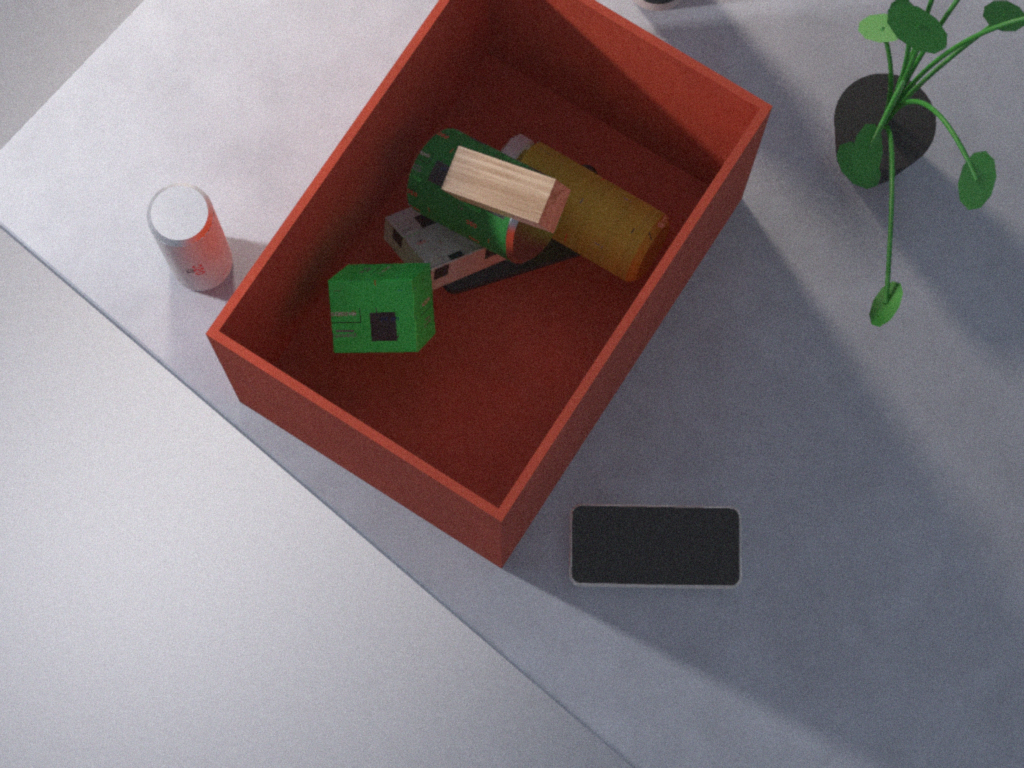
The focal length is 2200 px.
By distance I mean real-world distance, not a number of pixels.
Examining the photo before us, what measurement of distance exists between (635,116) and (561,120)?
0.276ft

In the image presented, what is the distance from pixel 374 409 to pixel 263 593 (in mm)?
903

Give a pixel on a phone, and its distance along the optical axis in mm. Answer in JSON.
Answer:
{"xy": [655, 546], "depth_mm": 1803}

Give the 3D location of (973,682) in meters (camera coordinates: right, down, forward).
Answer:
(0.374, 0.242, 1.786)

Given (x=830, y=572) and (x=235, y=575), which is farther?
(x=235, y=575)

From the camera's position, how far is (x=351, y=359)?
1.845 m

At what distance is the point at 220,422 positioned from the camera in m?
2.736

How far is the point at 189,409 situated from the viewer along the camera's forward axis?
2.740 metres

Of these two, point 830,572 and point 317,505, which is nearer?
point 830,572

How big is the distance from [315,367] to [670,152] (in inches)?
13.80

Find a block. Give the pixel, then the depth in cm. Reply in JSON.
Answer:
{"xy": [506, 189], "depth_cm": 168.0}

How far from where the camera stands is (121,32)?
191.7cm

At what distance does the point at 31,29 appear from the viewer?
112.56 inches

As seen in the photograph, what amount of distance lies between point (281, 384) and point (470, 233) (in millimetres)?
218

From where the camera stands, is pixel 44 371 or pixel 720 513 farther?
pixel 44 371

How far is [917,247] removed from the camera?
187.3 centimetres

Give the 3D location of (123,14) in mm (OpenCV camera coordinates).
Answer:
(-506, -481, 2865)

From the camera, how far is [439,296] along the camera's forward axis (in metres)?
1.858

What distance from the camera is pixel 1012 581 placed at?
1806 mm
